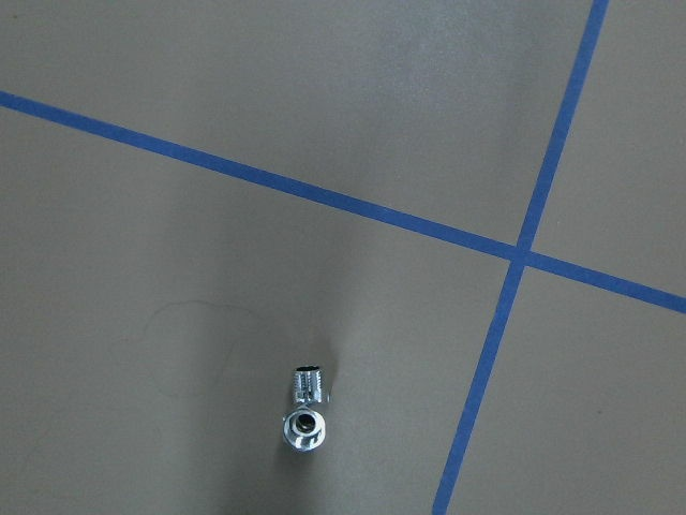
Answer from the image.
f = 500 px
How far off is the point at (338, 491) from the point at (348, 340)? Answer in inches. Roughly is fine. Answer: approximately 4 inches
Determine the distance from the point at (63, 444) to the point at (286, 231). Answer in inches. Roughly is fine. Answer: approximately 9 inches
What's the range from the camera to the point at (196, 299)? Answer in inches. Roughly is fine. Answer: approximately 13 inches
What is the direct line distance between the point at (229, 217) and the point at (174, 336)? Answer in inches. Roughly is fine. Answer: approximately 4 inches
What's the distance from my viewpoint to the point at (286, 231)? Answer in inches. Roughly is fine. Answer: approximately 13 inches
